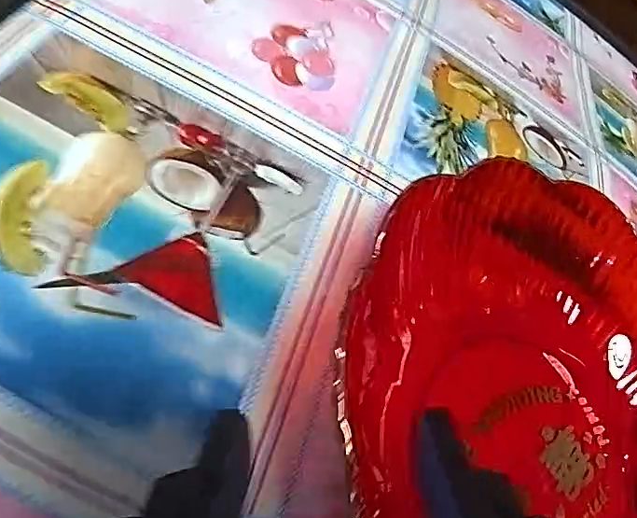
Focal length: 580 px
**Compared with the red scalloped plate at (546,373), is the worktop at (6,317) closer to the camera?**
Yes.

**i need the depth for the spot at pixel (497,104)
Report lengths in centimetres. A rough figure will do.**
About 31 cm.

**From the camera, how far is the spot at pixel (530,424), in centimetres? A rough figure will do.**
About 19 cm.

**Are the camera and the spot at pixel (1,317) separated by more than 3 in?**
Yes.

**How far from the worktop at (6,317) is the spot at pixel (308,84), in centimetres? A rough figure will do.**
About 16 cm.

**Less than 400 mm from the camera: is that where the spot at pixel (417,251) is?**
Yes.

